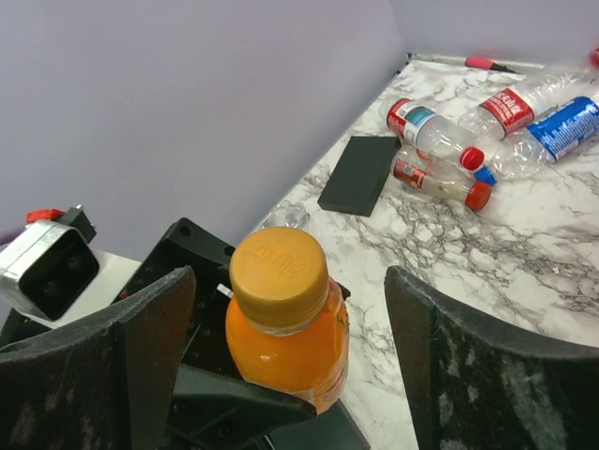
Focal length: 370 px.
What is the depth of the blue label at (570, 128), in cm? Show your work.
Real size ~ 5.4 cm
Opposite edges: (557, 110), (580, 142)
Size in pixels = sqrt((580 - 557)**2 + (142 - 110)**2) = 39 px
Distance from the camera = focal length * real size / size in pixels = 370 * 5.4 / 39 = 51.2 cm
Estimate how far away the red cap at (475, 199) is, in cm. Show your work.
Real size ~ 3.9 cm
Opposite edges: (471, 209), (484, 183)
Size in pixels = sqrt((484 - 471)**2 + (209 - 183)**2) = 29 px
Distance from the camera = focal length * real size / size in pixels = 370 * 3.9 / 29 = 49.8 cm
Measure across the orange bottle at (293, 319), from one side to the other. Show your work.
Real size ~ 5.8 cm
Opposite edges: (227, 317), (347, 321)
Size in pixels = sqrt((347 - 227)**2 + (321 - 317)**2) = 120 px
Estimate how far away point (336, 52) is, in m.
0.732
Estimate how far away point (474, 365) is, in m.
0.073
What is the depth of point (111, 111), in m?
0.543
